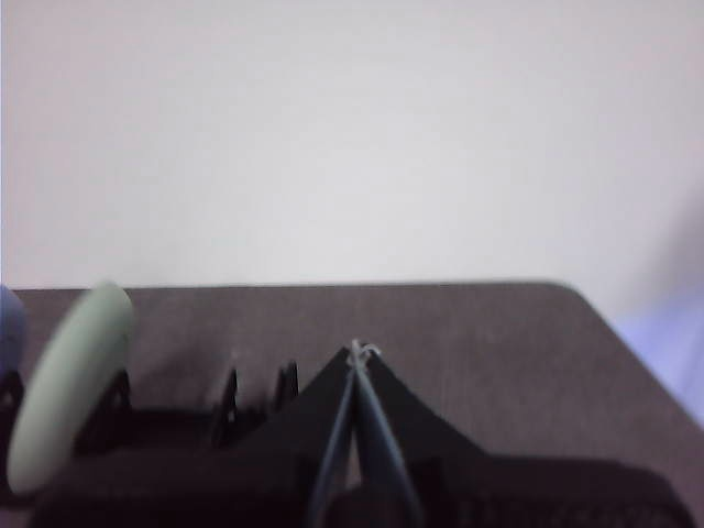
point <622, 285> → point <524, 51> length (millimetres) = 440
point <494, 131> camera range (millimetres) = 736
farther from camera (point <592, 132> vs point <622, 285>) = point <622, 285>
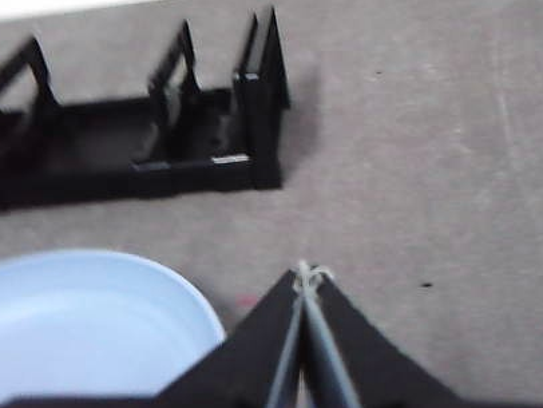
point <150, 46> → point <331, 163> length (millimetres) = 309
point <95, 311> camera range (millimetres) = 318
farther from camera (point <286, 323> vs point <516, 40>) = point <516, 40>
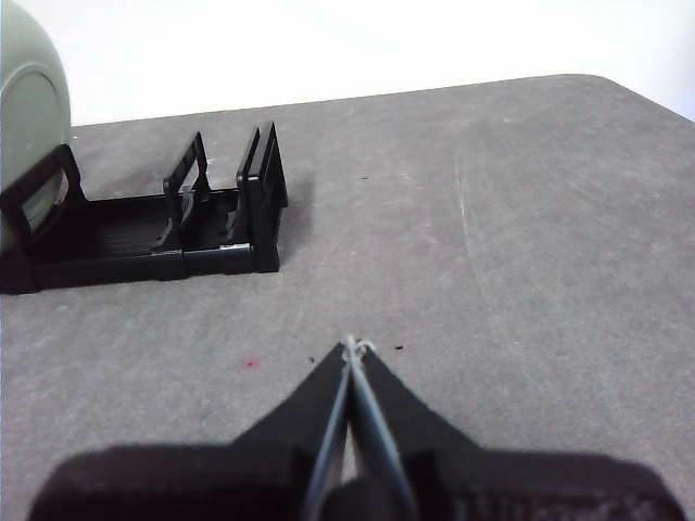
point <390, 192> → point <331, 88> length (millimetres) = 325
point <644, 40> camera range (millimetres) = 710
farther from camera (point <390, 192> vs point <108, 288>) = point <390, 192>
